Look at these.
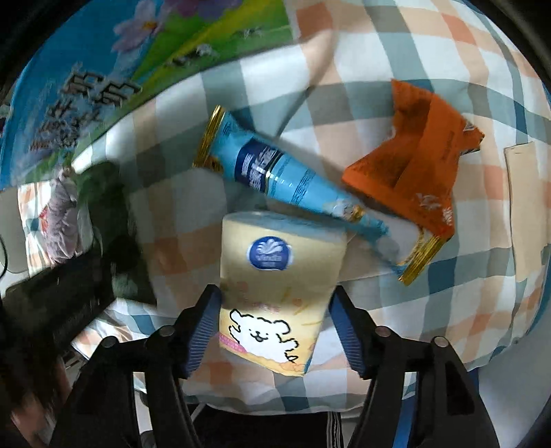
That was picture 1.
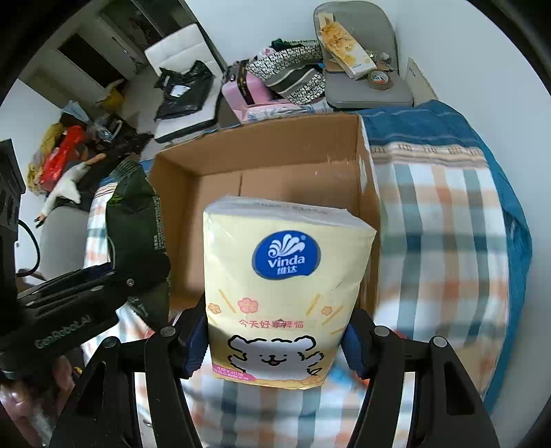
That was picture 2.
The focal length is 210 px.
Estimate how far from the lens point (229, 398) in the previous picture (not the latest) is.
about 16.2 centimetres

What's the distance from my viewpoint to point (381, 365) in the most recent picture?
about 5.7 centimetres

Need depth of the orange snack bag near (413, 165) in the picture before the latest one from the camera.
about 8.5 centimetres

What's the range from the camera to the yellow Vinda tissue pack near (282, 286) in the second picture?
about 8.0 centimetres

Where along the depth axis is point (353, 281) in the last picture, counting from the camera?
about 7.9 centimetres

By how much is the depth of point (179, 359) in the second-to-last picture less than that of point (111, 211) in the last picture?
6.1 centimetres

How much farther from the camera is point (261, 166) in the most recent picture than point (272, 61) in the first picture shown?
24.0 centimetres

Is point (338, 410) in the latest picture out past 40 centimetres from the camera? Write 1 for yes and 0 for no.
0

